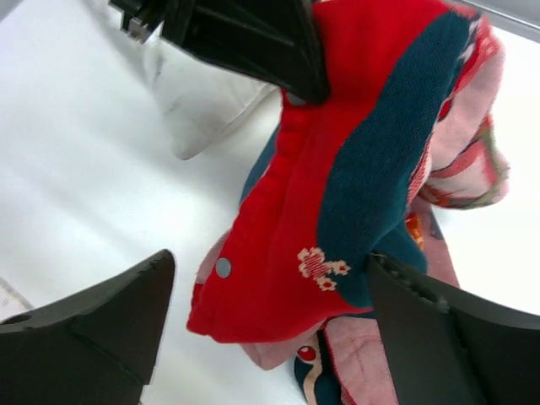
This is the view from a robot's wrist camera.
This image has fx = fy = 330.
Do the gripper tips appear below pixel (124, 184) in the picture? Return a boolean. true
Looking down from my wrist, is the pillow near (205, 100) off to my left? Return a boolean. true
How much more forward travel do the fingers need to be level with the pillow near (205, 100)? around 243 mm
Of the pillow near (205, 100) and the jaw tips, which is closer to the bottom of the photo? the jaw tips
